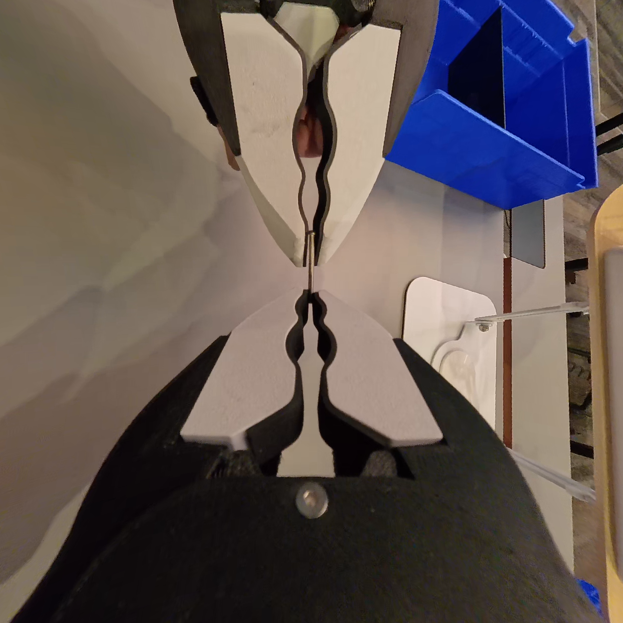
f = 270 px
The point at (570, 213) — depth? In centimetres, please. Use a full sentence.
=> Looking through the camera, the point at (570, 213) is about 191.4 cm away.
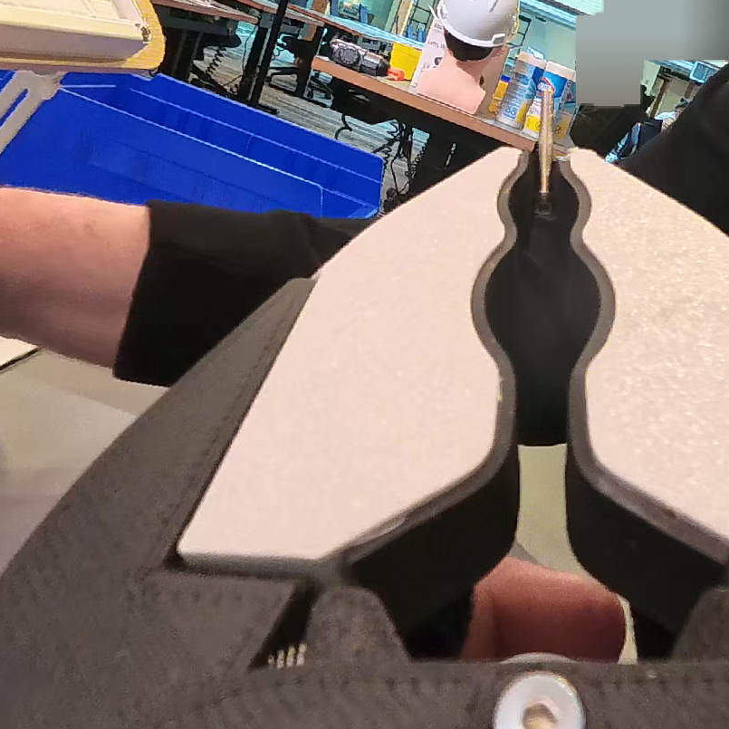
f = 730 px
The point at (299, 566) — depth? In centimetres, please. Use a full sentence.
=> Looking through the camera, the point at (299, 566) is about 7.0 cm away.
